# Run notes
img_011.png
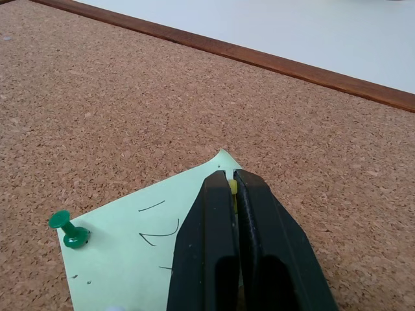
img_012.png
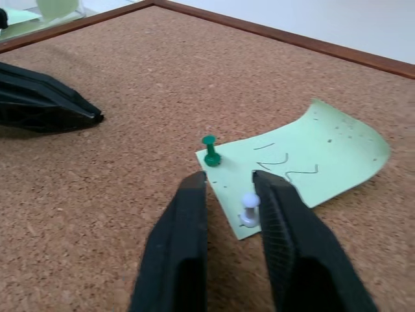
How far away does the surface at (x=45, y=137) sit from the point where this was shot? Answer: about 141 millimeters
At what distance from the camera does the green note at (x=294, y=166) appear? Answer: about 119 millimeters
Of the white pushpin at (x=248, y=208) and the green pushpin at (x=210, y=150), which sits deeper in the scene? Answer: the green pushpin
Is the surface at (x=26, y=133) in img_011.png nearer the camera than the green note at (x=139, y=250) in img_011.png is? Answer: no
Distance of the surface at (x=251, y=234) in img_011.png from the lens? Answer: about 65 millimeters
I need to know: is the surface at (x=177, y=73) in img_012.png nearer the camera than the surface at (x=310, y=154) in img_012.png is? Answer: no
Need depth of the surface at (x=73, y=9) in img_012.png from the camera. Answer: about 304 millimeters
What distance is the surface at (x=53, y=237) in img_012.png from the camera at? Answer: about 98 millimeters
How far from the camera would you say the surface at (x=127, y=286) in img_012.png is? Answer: about 85 millimeters
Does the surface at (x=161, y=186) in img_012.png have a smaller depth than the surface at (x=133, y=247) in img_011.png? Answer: no
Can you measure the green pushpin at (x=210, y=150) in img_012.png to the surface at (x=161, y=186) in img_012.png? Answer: about 27 millimeters
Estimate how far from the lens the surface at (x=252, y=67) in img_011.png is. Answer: about 175 millimeters
